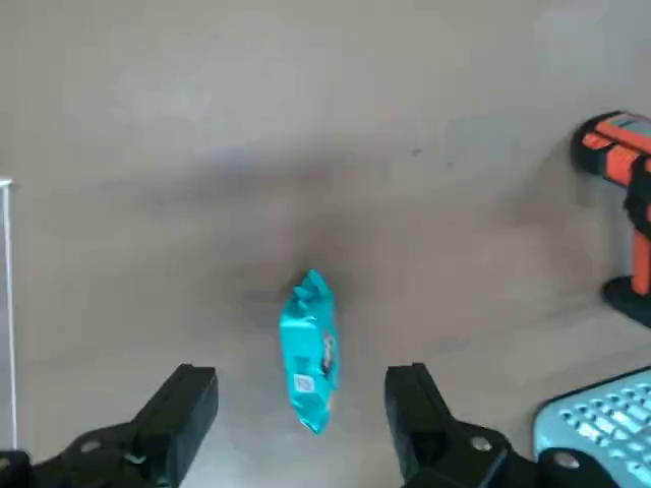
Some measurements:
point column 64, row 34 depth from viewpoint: 26 centimetres
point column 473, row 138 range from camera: 34 centimetres
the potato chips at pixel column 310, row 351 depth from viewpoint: 31 centimetres
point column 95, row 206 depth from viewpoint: 29 centimetres
